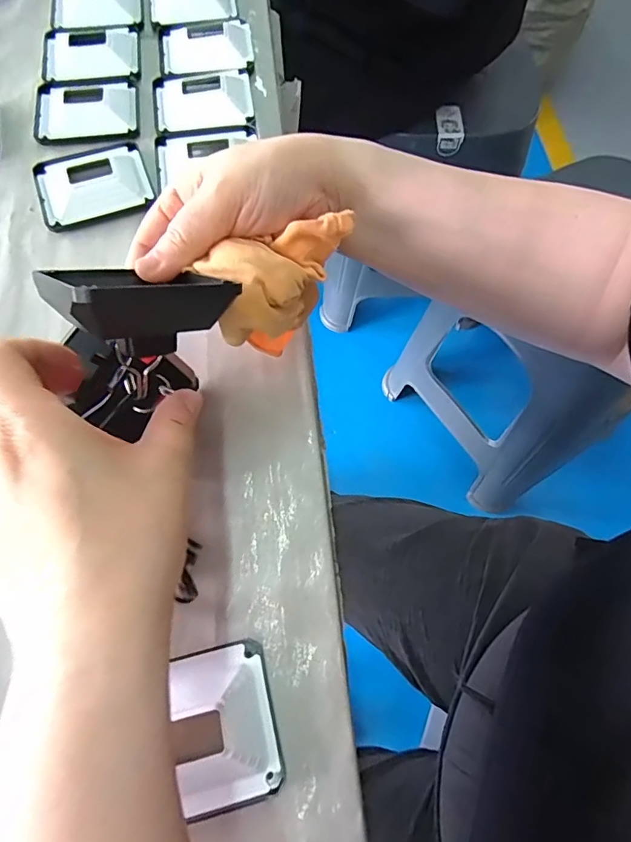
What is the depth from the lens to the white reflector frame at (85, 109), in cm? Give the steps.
Opposite edges: (35, 115), (138, 110)
True size parallel to the image plane: about 8.3 cm
Apparent size = sqrt((138 - 35)^2 + (115 - 110)^2) = 103 px
Focal length: about 480 px
Distance = focal length * true size / apparent size = 480 * 8.3 / 103 = 38.7 cm
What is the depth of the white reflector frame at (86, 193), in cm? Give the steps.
Opposite edges: (39, 201), (146, 171)
True size parallel to the image plane: about 8.2 cm
Apparent size = sqrt((146 - 39)^2 + (201 - 171)^2) = 111 px
Distance = focal length * true size / apparent size = 480 * 8.2 / 111 = 35.5 cm
